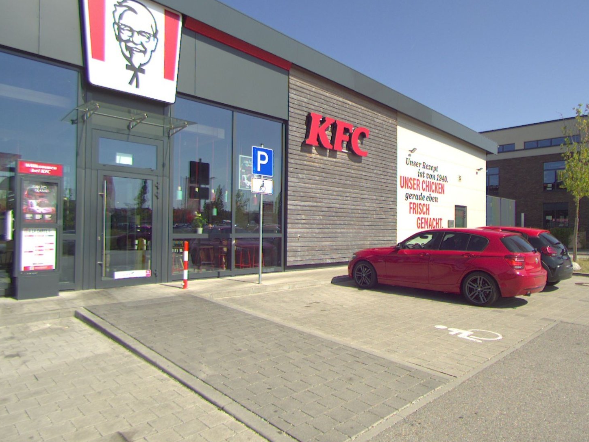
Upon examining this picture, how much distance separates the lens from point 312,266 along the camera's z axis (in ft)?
39.4

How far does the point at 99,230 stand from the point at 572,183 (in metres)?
14.8

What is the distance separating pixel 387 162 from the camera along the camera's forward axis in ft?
48.0

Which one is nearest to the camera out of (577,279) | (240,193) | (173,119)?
(173,119)

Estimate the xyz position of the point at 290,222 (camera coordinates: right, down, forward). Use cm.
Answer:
(-9, 3, 1133)

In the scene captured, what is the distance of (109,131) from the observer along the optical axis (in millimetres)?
8282

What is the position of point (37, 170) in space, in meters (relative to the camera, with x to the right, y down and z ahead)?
(-4.35, -0.83, 7.10)

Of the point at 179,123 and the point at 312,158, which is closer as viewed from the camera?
the point at 179,123

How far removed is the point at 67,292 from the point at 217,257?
6759 mm

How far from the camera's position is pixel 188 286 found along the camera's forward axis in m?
8.23

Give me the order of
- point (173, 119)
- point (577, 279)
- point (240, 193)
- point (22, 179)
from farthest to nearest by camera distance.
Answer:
point (240, 193)
point (577, 279)
point (173, 119)
point (22, 179)

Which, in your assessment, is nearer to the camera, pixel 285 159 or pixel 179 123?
pixel 179 123

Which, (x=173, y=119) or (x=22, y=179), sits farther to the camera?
(x=173, y=119)

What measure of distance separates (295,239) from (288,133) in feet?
9.38

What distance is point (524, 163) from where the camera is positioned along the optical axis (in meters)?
29.1

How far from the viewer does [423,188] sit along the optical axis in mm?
16501

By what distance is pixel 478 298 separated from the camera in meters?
7.28

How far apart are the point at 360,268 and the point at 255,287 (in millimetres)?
2471

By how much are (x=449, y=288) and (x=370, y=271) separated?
188 centimetres

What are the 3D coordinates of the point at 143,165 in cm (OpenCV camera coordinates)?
(-316, -112, 865)

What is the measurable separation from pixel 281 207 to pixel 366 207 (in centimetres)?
378

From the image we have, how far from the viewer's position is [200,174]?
1108 centimetres

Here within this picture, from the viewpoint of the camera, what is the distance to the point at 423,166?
655 inches
